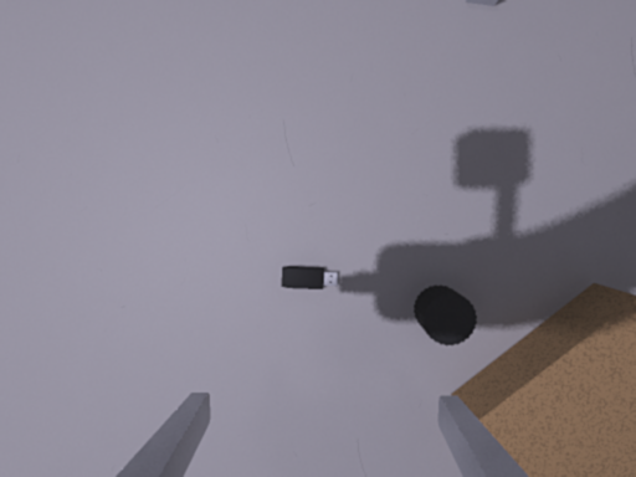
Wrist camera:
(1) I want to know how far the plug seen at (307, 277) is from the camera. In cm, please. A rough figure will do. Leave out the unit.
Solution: 31
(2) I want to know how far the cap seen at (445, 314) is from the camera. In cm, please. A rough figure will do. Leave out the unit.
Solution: 29
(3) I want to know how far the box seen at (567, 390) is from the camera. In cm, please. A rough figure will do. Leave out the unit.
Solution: 28
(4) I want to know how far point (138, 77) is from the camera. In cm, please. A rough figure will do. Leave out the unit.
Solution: 31
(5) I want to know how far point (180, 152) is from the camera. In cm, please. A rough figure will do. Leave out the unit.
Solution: 31
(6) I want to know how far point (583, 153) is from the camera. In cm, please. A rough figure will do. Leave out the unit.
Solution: 31
